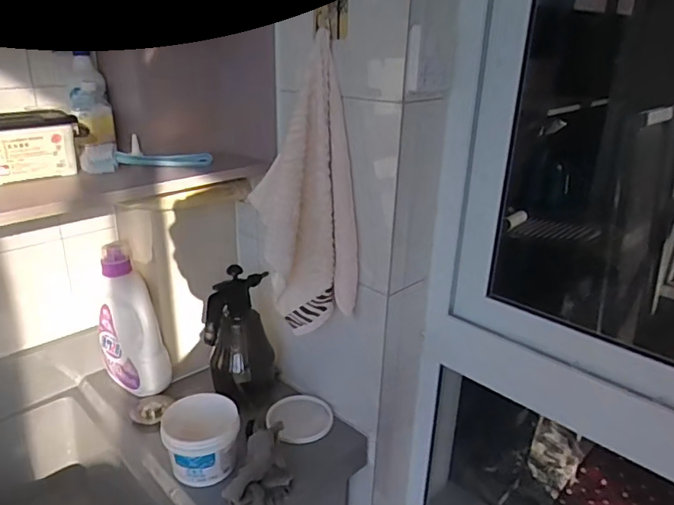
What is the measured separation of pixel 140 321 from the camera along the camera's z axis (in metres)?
0.995

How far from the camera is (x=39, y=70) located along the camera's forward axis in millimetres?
963

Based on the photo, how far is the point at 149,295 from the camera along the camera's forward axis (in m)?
1.034

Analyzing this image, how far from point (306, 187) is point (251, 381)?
1.439ft

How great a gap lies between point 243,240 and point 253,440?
44.1cm

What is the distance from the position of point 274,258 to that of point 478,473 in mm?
895

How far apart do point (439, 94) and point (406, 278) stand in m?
0.297

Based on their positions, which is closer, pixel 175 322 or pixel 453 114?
pixel 453 114

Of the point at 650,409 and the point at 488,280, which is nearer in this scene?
the point at 650,409

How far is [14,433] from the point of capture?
1.034 m

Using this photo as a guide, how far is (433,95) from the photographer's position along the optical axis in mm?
771

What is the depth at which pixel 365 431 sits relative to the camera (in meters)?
0.955

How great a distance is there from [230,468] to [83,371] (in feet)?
1.649

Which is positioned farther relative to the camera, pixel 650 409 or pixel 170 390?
pixel 170 390

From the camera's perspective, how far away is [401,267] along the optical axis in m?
0.841

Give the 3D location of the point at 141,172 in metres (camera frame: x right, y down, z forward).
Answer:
(-0.342, -0.140, 0.873)

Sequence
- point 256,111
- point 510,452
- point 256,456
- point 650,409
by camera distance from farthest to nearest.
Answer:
point 510,452, point 256,111, point 256,456, point 650,409

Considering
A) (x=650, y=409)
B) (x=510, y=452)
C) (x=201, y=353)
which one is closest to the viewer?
(x=650, y=409)

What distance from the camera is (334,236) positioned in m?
0.856

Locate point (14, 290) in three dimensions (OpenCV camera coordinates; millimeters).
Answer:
(-663, 78, 1005)

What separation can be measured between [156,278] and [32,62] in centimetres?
48.3

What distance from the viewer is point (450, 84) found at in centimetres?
80.1

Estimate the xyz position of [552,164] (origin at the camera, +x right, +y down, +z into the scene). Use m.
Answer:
(0.930, -0.383, 2.312)
